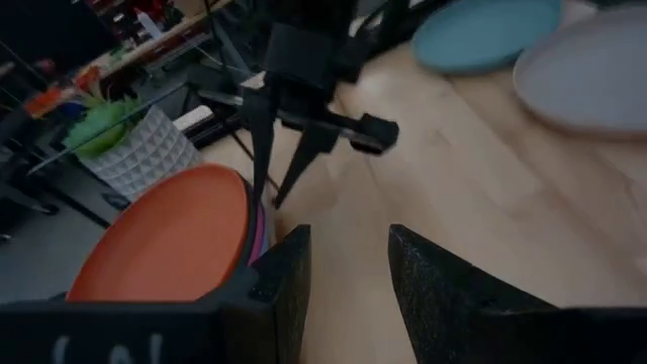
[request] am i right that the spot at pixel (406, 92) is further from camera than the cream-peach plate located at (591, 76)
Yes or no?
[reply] yes
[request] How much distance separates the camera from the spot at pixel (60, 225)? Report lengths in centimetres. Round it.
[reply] The spot at pixel (60, 225) sits 281 cm from the camera.
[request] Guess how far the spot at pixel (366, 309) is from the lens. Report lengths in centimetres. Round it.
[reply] Measured from the camera, the spot at pixel (366, 309) is 28 cm away.
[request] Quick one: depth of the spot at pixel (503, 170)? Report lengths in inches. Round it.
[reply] The camera sees the spot at pixel (503, 170) at a depth of 12 in.
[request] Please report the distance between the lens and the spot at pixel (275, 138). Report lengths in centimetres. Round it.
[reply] The camera is separated from the spot at pixel (275, 138) by 52 cm.
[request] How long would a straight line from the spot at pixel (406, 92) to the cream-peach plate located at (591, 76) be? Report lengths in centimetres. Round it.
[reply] Measured in 3D, the distance from the spot at pixel (406, 92) to the cream-peach plate located at (591, 76) is 20 cm.
